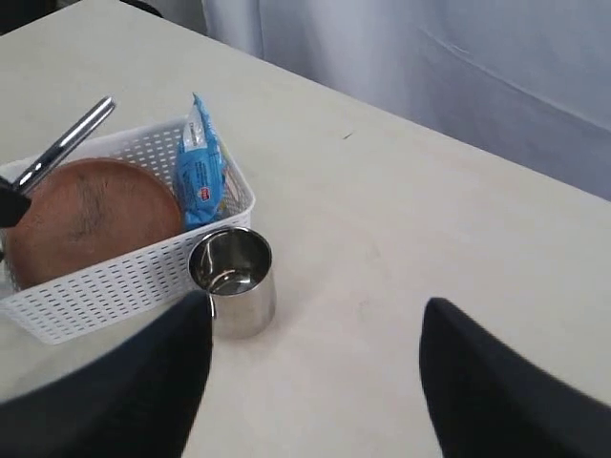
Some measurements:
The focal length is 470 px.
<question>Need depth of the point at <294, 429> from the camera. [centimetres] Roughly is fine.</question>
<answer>37 centimetres</answer>
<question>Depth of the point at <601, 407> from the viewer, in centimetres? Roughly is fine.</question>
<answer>7 centimetres</answer>
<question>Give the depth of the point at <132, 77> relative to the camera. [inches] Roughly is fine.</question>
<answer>27 inches</answer>
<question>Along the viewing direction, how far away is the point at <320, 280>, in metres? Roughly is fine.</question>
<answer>0.45 metres</answer>
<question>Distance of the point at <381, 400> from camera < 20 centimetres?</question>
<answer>no</answer>
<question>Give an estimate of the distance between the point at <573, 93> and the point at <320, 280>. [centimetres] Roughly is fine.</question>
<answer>56 centimetres</answer>
